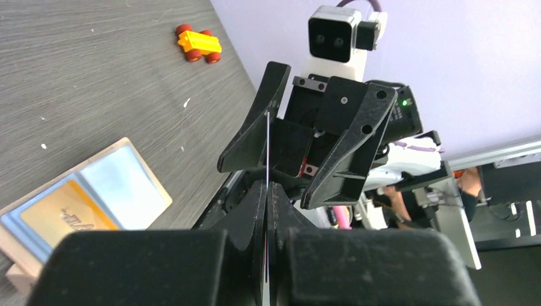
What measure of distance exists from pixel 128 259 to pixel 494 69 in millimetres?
794

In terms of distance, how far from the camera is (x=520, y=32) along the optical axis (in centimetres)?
56.1

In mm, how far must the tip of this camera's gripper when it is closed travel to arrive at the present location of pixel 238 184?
381

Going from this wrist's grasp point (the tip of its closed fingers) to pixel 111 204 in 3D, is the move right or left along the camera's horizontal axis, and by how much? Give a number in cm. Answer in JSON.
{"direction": "left", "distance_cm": 17.0}

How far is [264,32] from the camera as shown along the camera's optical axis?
2.262 ft

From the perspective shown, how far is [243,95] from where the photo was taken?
2.180 ft

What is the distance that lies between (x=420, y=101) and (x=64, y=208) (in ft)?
2.385

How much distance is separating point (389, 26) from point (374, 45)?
1.457 ft

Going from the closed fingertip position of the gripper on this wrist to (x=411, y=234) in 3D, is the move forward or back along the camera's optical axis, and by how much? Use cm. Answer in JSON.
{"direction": "back", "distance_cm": 11.5}

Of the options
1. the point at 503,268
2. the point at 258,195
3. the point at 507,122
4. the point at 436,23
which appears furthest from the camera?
the point at 503,268

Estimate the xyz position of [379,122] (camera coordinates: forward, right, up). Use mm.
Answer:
(212, 84, 24)

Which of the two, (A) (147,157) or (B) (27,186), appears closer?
(B) (27,186)

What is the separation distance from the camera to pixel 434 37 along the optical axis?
60.0 cm

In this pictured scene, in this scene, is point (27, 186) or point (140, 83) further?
point (140, 83)

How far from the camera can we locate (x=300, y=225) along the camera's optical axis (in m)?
0.085

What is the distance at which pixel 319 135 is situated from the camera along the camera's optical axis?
256 millimetres

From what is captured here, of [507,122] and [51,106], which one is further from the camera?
[507,122]

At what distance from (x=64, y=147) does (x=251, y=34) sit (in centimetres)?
53.7

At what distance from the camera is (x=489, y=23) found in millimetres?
565

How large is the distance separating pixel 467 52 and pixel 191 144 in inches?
24.31

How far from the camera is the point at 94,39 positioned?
35.0 centimetres

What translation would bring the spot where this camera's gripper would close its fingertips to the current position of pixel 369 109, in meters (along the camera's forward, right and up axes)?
(0.067, 0.081, 0.053)

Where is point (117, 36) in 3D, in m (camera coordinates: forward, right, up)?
(0.383, -0.216, 0.165)

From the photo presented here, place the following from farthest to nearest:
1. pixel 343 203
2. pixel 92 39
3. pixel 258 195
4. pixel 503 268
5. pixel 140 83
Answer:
pixel 503 268 > pixel 140 83 > pixel 92 39 > pixel 343 203 > pixel 258 195

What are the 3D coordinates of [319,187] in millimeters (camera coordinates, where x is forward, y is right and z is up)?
(182, 33, -22)

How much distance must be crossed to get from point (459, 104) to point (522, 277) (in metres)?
4.399

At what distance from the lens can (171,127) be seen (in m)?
0.425
